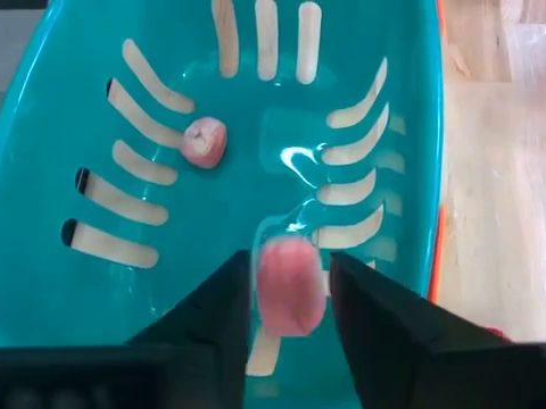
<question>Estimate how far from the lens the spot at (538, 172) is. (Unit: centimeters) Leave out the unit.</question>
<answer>22.1</answer>
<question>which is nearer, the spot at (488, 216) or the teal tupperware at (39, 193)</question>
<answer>teal tupperware at (39, 193)</answer>
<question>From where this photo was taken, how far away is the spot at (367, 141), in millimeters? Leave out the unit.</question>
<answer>211</answer>
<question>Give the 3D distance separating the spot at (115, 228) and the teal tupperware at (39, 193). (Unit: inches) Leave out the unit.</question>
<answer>2.2</answer>
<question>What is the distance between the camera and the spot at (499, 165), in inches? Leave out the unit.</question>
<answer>8.8</answer>
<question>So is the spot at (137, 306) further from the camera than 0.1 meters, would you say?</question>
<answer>yes</answer>
